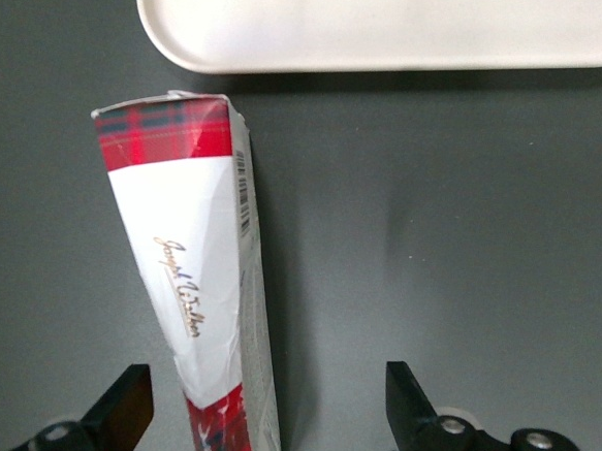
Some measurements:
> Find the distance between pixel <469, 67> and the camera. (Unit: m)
It's about 0.208 meters away.
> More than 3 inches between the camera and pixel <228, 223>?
yes
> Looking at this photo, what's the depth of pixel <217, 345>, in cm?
Roughly 11.9 centimeters from the viewpoint.
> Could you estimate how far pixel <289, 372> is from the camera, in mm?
The depth is 233 millimeters.
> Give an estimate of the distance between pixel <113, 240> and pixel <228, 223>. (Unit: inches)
I'd say 5.2 inches.
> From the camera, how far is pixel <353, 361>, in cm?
The depth is 23.3 centimeters.
